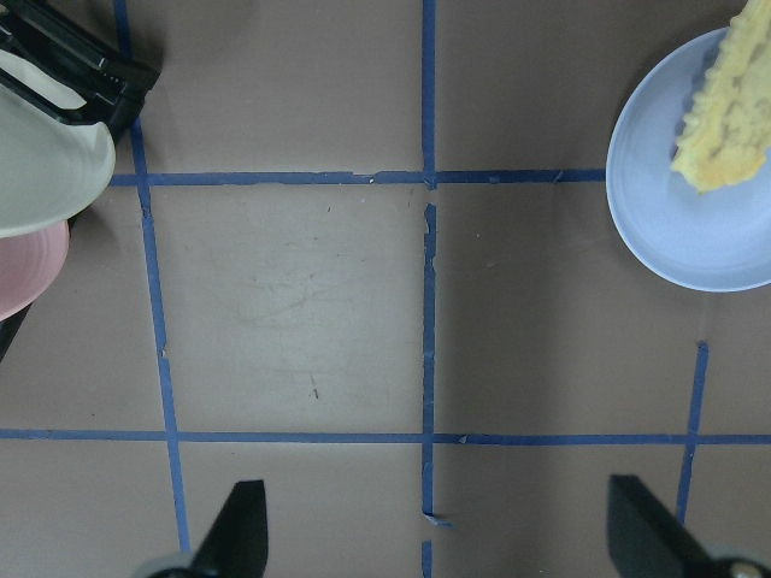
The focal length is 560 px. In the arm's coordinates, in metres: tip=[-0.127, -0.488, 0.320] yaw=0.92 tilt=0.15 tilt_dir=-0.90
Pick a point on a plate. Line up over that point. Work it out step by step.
Plate: at (705, 241)
Spot straight below the gripper: (417, 260)
Offset right in the picture ≈ 0.239 m
Offset up in the picture ≈ 0.018 m
Picture right, in the arm's axes = (cos(yaw), sin(yaw)) = (cos(0.92), sin(0.92)) = (0.606, 0.796)
Picture up, in the arm's axes = (-sin(yaw), cos(yaw)) = (-0.796, 0.606)
Move = offset right * picture right + offset up * picture up = 0.239 * (0.606, 0.796) + 0.018 * (-0.796, 0.606) = (0.131, 0.201) m
Target = tip + move = (-0.127, -0.488) + (0.131, 0.201) = (0.004, -0.287) m
Distance to move = sqrt(0.131^2 + 0.201^2) = 0.240 m
Lined up before the move (within 0.02 m)? 0.240 >= 0.02, so no
